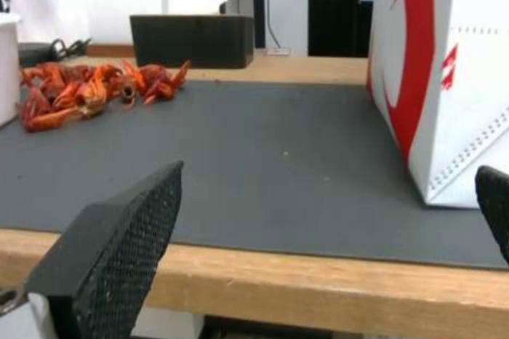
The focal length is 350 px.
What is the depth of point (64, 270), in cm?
7.2
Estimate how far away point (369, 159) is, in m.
0.34
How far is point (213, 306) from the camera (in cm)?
21.2
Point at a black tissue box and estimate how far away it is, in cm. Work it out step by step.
Location: (215, 41)
Opposite edges: (133, 41), (253, 41)
Span in pixels = 253 - 133 = 120 px
Actual span ≈ 24.1 cm
Distance = focal length * actual span / span in pixels = 350 * 24.1 / 120 = 70.3 cm
